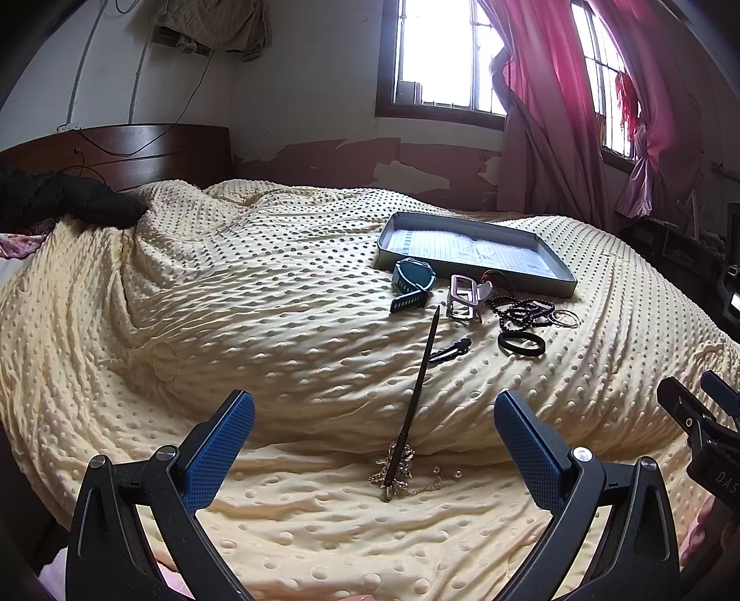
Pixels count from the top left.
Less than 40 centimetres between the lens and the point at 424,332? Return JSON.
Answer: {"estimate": true}
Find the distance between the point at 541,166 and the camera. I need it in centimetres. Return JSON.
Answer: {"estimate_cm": 104.8}
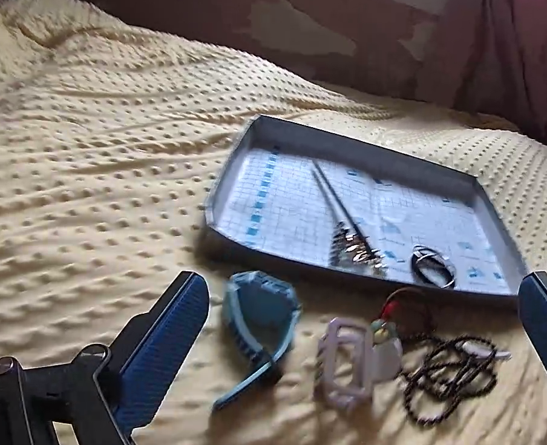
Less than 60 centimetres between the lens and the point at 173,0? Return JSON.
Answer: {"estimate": false}
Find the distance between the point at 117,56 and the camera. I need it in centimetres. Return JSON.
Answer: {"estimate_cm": 56.8}
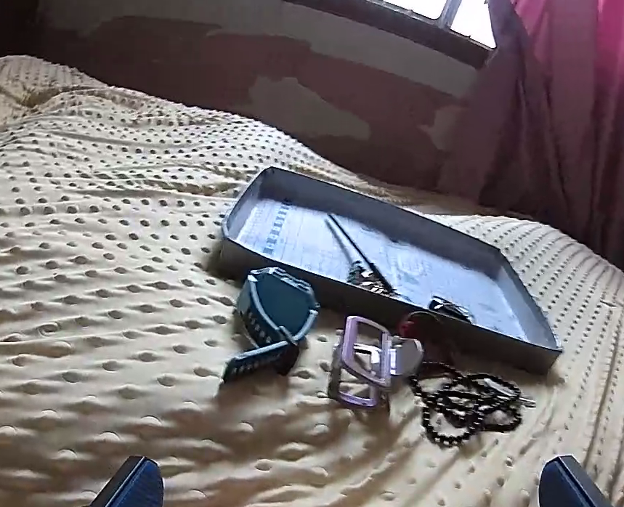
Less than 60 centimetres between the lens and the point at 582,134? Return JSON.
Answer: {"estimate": false}
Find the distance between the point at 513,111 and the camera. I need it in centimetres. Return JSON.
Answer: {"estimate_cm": 121.1}
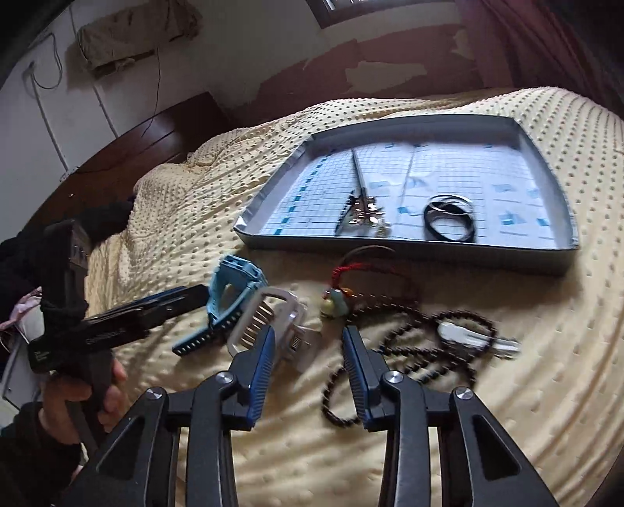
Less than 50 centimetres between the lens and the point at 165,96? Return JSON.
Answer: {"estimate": false}
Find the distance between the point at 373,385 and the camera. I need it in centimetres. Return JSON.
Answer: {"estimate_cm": 7.5}
